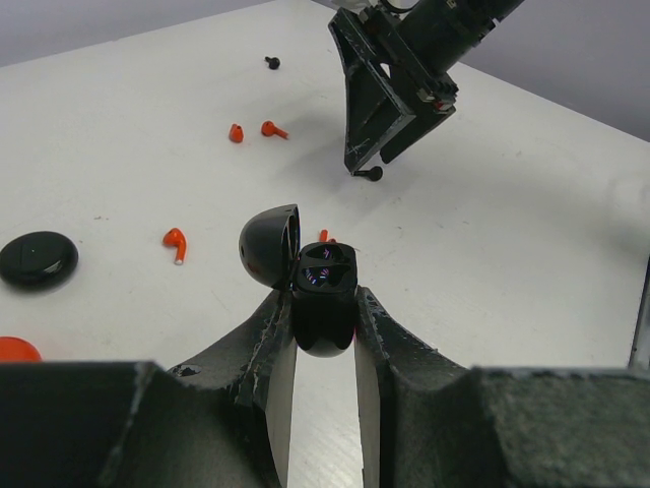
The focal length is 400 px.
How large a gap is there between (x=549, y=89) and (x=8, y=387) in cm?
78.0

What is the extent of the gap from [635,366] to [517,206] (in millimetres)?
184

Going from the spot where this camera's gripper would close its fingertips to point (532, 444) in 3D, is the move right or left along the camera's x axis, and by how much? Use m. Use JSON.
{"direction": "right", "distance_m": 0.016}

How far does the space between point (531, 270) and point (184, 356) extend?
30.7cm

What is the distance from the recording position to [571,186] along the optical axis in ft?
1.54

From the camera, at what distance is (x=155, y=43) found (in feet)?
1.84

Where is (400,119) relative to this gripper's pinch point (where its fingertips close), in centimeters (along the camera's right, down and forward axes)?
(5.8, -11.8, 15.9)

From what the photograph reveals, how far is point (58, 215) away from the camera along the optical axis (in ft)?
1.08

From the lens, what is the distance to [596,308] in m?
0.35

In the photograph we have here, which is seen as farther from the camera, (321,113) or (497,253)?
(321,113)

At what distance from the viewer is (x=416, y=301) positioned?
1.063 ft

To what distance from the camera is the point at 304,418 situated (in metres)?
0.25

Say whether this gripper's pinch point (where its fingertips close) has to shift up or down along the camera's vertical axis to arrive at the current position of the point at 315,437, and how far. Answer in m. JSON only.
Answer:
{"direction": "down", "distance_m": 0.098}

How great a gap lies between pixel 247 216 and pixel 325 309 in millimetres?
257

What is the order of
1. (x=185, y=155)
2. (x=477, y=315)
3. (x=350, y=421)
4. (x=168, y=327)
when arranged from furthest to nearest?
1. (x=185, y=155)
2. (x=477, y=315)
3. (x=168, y=327)
4. (x=350, y=421)

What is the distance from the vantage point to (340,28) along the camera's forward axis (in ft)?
1.02

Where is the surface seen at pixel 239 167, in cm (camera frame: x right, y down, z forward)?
(-8.7, -8.2, 40.4)

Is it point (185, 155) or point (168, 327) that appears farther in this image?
point (185, 155)

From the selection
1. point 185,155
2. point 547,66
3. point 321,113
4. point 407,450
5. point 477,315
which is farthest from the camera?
point 547,66

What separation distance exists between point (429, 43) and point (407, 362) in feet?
1.00

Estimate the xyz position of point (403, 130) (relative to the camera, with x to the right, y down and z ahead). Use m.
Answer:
(0.079, -0.118, 0.401)

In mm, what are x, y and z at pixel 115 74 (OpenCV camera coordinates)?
(-260, -214, 488)

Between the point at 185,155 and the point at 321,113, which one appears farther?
the point at 321,113

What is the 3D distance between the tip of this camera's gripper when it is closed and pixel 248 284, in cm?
17.3

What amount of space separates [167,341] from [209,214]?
0.414 feet

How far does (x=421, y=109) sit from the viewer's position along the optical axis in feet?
1.25

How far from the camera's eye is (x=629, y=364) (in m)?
0.32
